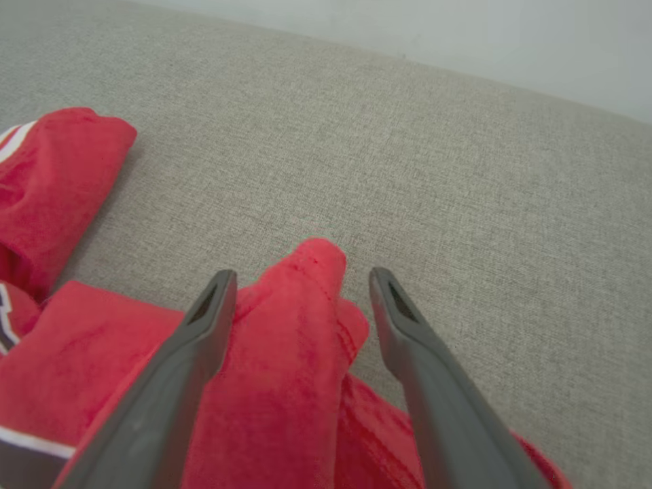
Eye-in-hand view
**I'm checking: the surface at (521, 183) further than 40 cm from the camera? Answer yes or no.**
No

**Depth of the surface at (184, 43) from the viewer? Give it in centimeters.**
Roughly 23.7 cm

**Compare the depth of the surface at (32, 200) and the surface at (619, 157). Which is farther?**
The surface at (619, 157)

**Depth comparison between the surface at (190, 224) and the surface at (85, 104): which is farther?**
The surface at (85, 104)

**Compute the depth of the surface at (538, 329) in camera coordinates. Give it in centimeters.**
Roughly 13.8 cm

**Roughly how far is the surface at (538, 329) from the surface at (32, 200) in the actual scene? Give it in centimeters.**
Roughly 20.4 cm

